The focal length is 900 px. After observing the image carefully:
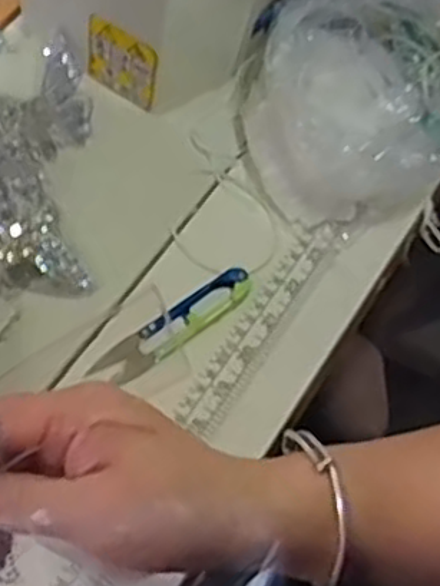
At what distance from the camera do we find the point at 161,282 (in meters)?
0.516

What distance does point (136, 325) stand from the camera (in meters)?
0.502

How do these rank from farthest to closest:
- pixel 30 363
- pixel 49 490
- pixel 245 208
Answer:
pixel 245 208
pixel 30 363
pixel 49 490

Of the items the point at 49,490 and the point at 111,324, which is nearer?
the point at 49,490

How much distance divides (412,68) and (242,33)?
10.7 centimetres

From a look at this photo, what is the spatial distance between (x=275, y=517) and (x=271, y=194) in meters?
0.238

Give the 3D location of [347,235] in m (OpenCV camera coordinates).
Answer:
(0.074, -0.034, 0.529)

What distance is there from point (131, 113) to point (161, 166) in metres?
0.041

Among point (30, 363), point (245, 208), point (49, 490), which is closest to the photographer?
point (49, 490)

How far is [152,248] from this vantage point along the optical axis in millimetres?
528

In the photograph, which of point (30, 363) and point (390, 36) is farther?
point (390, 36)

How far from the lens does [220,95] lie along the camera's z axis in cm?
57.8

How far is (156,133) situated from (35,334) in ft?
0.514

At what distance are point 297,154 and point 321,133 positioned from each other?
0.021 meters

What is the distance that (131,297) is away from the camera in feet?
1.671

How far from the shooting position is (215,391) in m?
0.486

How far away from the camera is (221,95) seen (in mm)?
577

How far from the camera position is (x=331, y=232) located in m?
0.532

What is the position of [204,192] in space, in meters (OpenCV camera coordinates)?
(-0.010, -0.062, 0.550)

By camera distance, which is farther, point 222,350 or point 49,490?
point 222,350

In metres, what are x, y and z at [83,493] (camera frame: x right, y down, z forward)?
(-0.049, 0.072, 0.326)

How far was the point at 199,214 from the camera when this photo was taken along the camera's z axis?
1.775 ft

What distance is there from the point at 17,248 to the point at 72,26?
0.497ft
